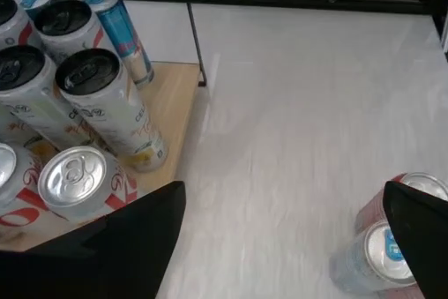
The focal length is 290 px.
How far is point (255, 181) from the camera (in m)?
0.407
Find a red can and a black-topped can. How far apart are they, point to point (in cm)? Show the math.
Red can: at (422, 181), depth ≈ 27.3 cm
Black-topped can: at (68, 24), depth ≈ 27.4 cm
Gap across the image ≈ 37.5 cm
Depth gap = 27.4 − 27.3 = 0.1 cm
Distance = √(gap across the image² + depth gap²) = √(37.5² + 0.1²) = 37.5 cm
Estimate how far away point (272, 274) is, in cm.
34.5
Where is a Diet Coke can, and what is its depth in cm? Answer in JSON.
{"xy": [87, 187], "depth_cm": 22.5}
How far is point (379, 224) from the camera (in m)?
0.246
